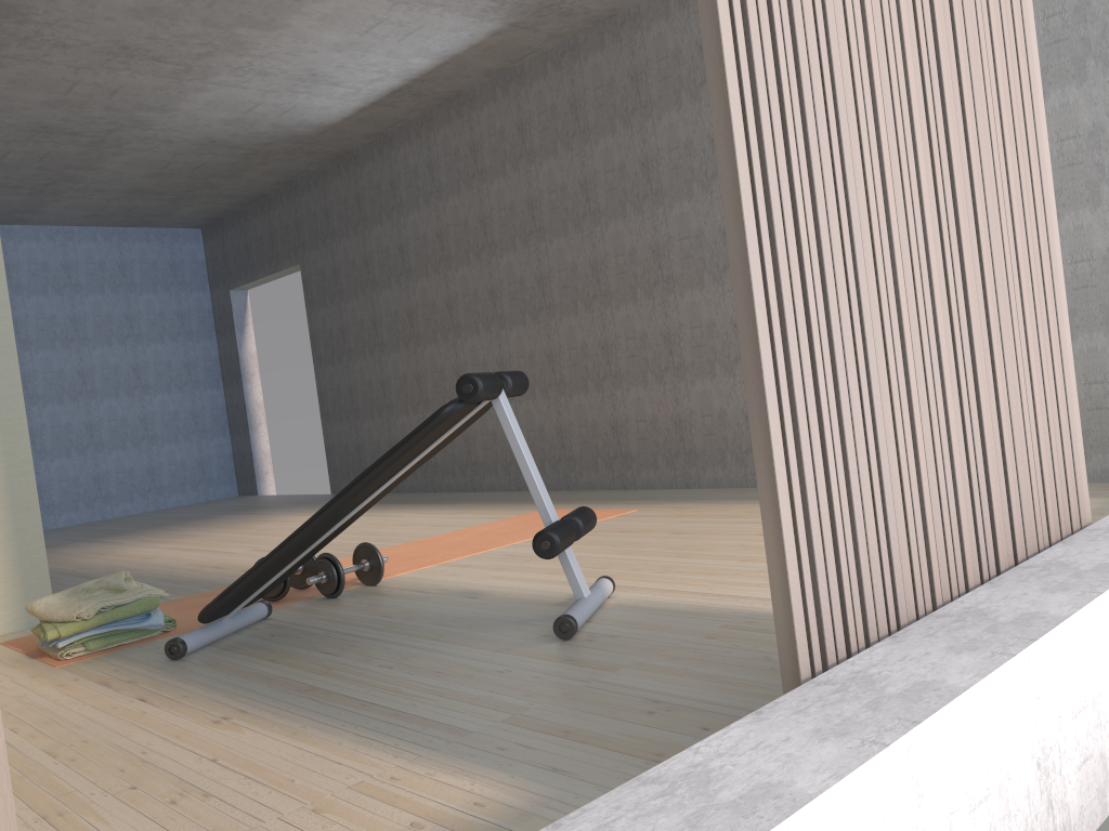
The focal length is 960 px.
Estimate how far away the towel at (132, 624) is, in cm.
337.4
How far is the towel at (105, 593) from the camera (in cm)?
335.1
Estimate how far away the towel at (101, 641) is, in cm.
336.8
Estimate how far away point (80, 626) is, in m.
3.28
